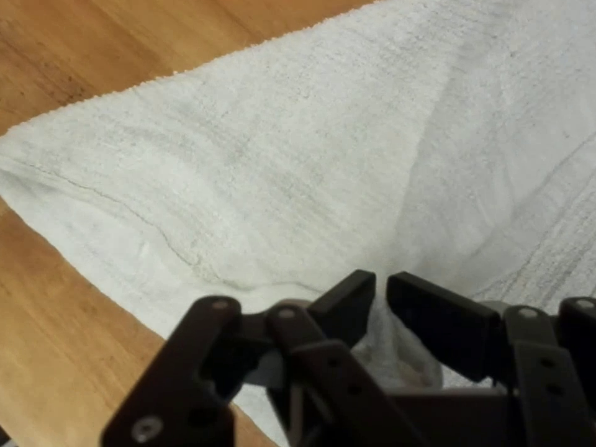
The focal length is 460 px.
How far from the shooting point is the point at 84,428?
0.945 feet

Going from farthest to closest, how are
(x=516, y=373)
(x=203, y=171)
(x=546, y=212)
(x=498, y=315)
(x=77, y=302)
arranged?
(x=77, y=302) → (x=203, y=171) → (x=546, y=212) → (x=498, y=315) → (x=516, y=373)

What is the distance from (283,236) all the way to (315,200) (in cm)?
2.2

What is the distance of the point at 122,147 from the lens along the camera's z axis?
0.212 metres

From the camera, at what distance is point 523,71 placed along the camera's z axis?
19.2cm

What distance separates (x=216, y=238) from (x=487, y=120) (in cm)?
12.8

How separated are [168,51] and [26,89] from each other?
0.351 feet

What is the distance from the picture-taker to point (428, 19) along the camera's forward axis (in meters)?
0.196

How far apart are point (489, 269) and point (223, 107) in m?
0.137

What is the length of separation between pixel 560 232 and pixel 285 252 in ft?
0.375

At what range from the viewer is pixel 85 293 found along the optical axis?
0.947 feet

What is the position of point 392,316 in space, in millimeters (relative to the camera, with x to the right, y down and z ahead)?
(34, 34, 165)

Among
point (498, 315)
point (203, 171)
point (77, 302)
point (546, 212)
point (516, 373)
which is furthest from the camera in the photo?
point (77, 302)

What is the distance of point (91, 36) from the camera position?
0.955 feet

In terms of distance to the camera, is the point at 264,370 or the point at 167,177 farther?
the point at 167,177

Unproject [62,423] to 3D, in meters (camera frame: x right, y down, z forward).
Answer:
(-0.152, 0.129, 0.292)

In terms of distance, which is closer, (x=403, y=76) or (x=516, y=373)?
(x=516, y=373)

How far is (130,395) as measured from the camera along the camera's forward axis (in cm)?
9.1

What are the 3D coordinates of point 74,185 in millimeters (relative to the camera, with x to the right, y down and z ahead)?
(-105, -18, 213)

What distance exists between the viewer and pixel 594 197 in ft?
0.605

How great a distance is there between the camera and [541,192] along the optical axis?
188 millimetres

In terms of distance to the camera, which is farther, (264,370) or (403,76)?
(403,76)

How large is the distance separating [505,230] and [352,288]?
8.4 cm
